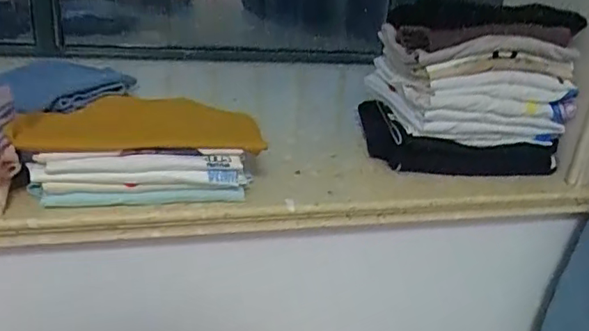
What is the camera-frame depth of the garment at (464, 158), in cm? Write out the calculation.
Edges: (360, 123), (556, 169)
Actual size parallel to the image plane ≈ 33.9 cm
Size in the image = √((556 - 360)² + (169 - 123)²) = 201 px
Focal length ≈ 560 px
Distance = focal length · actual size / size in the image = 560 · 33.9 / 201 = 94.4 cm
